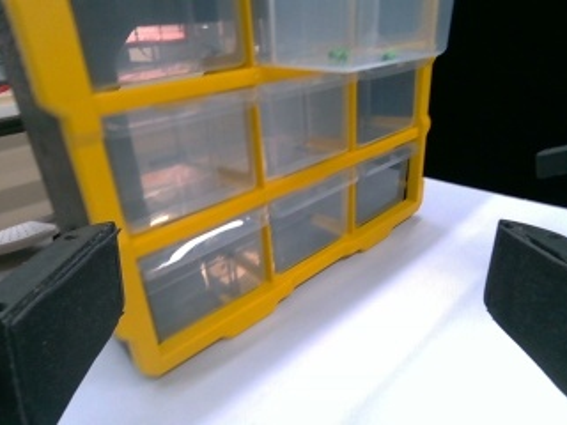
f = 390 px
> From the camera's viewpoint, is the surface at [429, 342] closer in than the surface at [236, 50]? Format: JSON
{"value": false}
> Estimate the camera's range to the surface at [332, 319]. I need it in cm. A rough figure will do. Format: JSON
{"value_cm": 35}
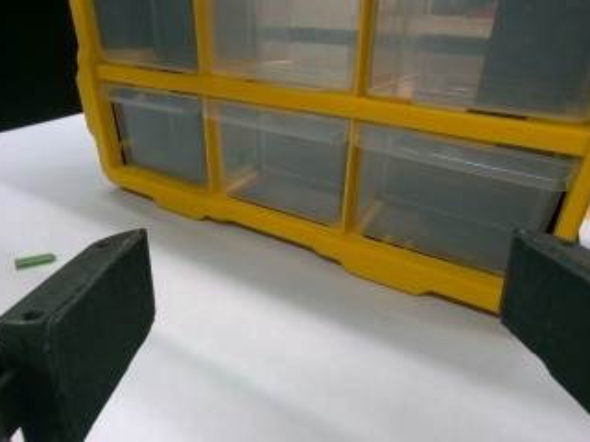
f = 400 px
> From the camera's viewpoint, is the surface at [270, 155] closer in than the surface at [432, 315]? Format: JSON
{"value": false}
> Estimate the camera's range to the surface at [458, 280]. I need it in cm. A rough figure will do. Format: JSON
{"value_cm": 24}
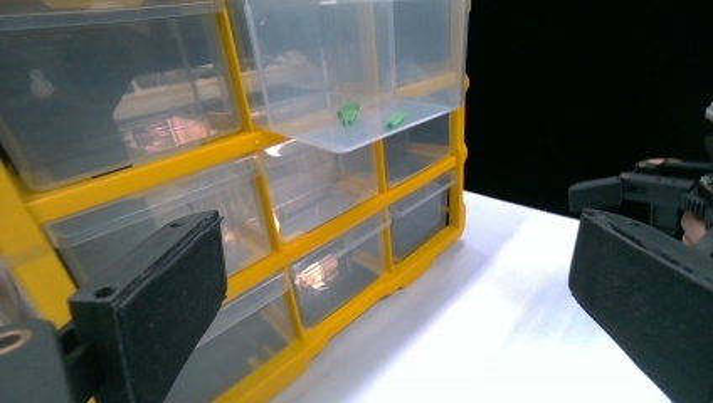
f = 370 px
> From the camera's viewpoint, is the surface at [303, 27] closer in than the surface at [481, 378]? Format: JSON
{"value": true}
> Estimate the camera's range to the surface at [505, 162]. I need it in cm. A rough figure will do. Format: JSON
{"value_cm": 130}
